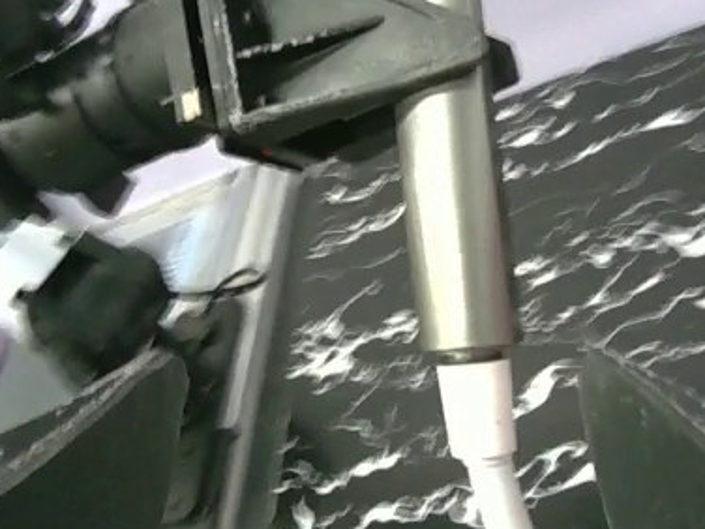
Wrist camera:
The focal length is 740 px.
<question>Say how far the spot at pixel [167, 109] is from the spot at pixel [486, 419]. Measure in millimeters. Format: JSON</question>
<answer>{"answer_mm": 161}</answer>
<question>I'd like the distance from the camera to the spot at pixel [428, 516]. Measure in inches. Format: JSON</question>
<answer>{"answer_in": 16}</answer>
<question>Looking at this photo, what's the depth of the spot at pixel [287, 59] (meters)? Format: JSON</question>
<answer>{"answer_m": 0.24}</answer>
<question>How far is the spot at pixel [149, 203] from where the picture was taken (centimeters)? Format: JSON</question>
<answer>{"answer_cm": 83}</answer>
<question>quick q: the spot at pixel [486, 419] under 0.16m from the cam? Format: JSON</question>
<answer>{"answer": false}</answer>
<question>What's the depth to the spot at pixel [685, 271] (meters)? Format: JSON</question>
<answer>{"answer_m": 0.43}</answer>
